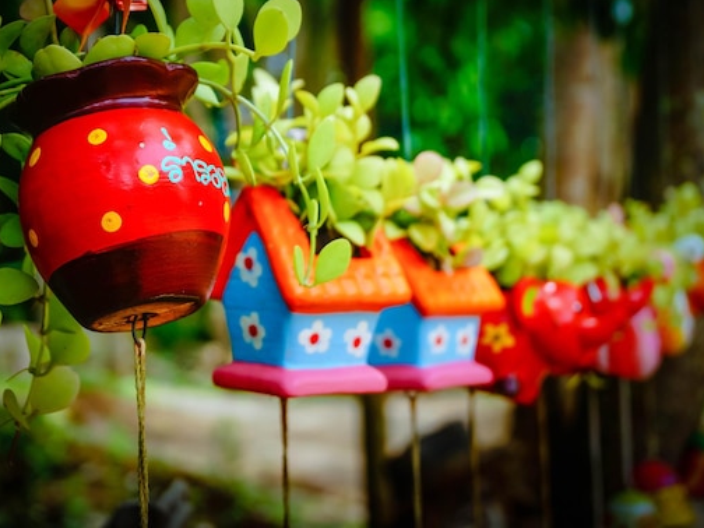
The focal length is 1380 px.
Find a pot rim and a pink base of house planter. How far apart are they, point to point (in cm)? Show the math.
Pot rim: at (104, 91), depth ≈ 60.6 cm
Pink base of house planter: at (298, 380), depth ≈ 71.4 cm
Offset in the image plane ≈ 16.2 cm
Depth offset = 71.4 - 60.6 = 10.8 cm
Total distance = √(offset in the image plane² + depth offset²) = √(16.2² + 10.8²) = 19.5 cm
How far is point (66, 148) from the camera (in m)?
0.601
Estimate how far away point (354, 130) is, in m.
0.793
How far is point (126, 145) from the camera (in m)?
0.598
